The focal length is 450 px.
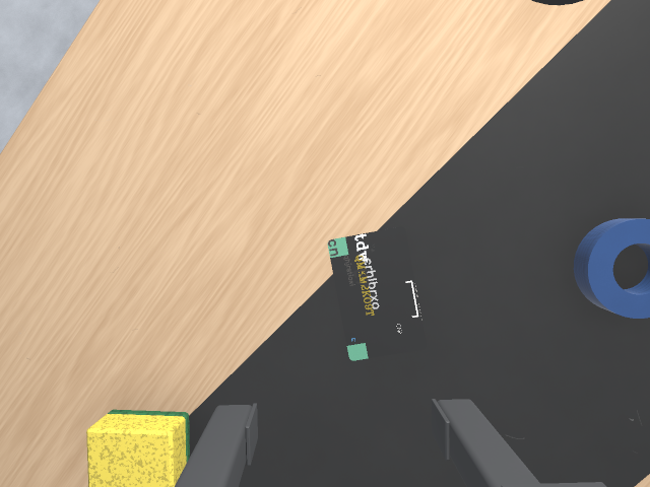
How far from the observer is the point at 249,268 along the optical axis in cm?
31.8

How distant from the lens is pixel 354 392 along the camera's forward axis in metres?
0.318

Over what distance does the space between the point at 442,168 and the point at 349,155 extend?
0.062 meters

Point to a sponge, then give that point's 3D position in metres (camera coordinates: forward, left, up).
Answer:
(138,448), at (0.299, 0.123, -0.136)

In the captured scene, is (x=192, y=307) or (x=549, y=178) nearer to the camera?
(x=549, y=178)

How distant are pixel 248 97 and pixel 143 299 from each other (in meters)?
0.161

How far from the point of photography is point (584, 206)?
0.975 feet

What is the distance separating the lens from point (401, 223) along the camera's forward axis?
1.008ft

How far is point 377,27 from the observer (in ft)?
0.985

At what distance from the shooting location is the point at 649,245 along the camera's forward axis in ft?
0.917

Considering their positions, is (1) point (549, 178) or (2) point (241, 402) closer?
(1) point (549, 178)

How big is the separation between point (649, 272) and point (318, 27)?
27.0 cm

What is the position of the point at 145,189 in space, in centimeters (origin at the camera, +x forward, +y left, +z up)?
(32.0, 12.7, 3.8)

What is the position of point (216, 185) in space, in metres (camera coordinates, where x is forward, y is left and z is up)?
(0.316, 0.075, 0.041)

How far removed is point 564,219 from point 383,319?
0.136 metres

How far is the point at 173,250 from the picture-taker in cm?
32.2

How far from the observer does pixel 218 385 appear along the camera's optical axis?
1.069ft
